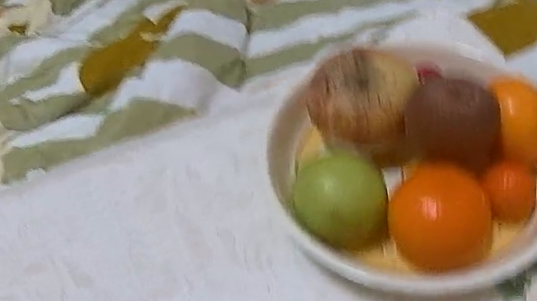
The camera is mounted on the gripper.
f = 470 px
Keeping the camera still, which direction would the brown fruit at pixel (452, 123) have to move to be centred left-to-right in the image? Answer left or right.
Left
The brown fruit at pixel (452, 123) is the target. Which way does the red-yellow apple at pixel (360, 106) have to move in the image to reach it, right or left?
Right
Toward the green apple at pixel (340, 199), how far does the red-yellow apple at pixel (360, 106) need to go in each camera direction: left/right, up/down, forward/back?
1.3 cm left, 5.4 cm down and 2.4 cm back
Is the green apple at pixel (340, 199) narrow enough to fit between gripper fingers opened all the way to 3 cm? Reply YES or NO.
NO
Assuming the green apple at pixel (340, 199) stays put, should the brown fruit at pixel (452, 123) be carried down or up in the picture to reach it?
Down
